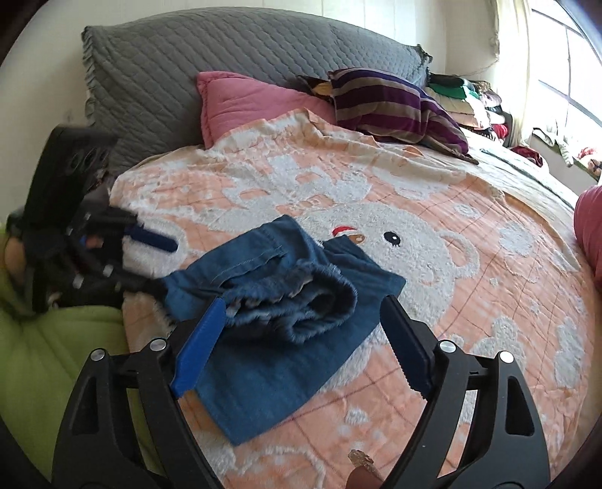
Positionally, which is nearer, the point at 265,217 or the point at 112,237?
the point at 112,237

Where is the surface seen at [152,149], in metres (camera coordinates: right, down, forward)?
(-0.503, -0.309, 0.628)

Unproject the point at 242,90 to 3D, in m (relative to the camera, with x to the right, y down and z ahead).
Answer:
(-0.196, -0.506, 0.645)

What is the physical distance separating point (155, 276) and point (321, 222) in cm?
26.2

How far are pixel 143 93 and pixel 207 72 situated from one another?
0.24m

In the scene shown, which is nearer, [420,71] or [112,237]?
[112,237]

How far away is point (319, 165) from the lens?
547 millimetres

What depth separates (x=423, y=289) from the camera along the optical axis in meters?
0.26

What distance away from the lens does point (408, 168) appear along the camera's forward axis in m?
0.52

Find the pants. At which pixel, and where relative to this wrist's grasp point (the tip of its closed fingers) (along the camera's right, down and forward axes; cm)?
(286, 301), offset (-1.2, 1.4, 5.7)

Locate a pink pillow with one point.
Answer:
(245, 98)

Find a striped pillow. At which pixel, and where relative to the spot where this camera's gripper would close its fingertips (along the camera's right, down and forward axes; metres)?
[399, 105], offset (0.332, -0.490, 0.503)

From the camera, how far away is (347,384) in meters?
0.17

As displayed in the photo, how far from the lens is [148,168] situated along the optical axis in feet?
1.71

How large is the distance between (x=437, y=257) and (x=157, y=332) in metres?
0.38

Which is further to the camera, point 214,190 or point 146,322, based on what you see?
point 214,190

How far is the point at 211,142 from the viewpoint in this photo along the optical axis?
62.7 cm

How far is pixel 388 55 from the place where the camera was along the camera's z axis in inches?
40.53

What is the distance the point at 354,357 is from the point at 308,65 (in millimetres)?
1088

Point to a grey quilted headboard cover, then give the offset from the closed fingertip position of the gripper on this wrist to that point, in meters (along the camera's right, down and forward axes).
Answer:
[233, 64], offset (-0.251, -0.698, 0.530)

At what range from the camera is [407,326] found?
0.08 m
